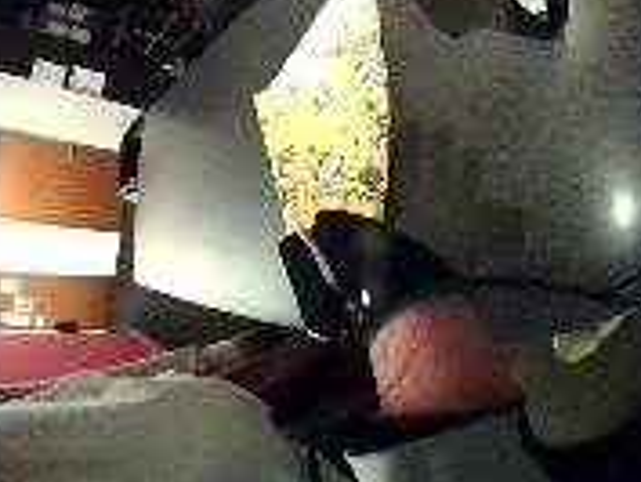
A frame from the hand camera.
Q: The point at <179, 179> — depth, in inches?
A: 24.9in
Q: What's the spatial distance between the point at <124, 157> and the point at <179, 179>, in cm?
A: 120.0cm
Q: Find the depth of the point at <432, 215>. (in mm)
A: 300mm
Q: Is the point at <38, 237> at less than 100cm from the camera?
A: no
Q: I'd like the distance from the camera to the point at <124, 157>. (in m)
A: 1.412m
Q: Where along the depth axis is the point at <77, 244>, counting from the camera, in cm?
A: 289.8cm
